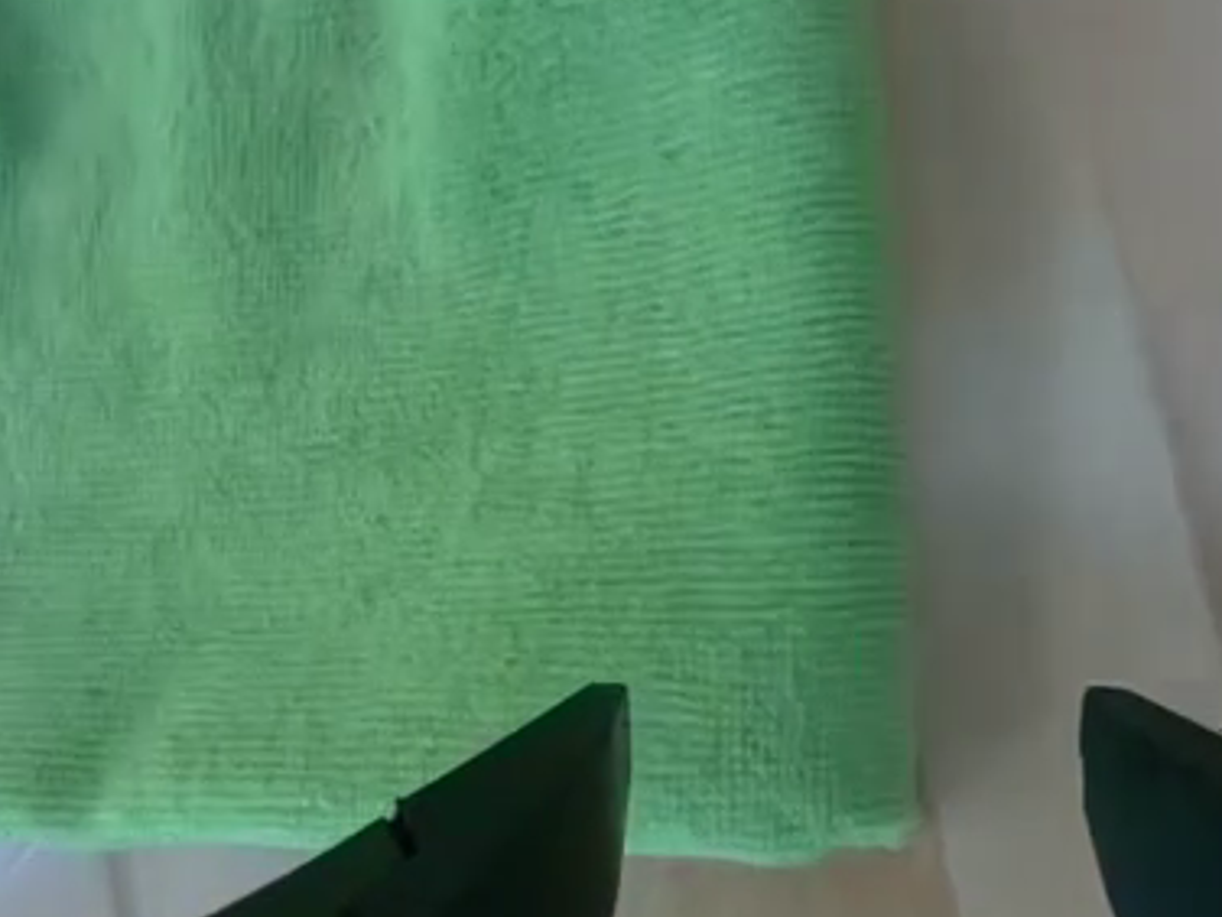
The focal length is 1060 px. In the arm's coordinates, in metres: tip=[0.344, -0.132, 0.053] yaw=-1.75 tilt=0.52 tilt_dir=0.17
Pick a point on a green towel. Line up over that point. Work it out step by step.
Green towel: pixel (329, 265)
Going straight down, the gripper lands at: (880, 722)
Gap right in the picture ≈ -0.084 m
Gap up in the picture ≈ 0.070 m
Picture right, in the arm's axes = (cos(yaw), sin(yaw)) = (cos(-1.75), sin(-1.75)) = (-0.178, -0.984)
Picture up, in the arm's axes = (-sin(yaw), cos(yaw)) = (0.984, -0.178)
Move = gap right · picture right + gap up · picture up = -0.084 · (-0.178, -0.984) + 0.070 · (0.984, -0.178) = (0.084, 0.070) m
New position = tip + move = (0.344, -0.132) + (0.084, 0.070) = (0.428, -0.062) m
Length of the move = √(0.084² + 0.070²) = 0.109 m
Already lined up (within 0.02 m)? 0.109 ≥ 0.02, so no
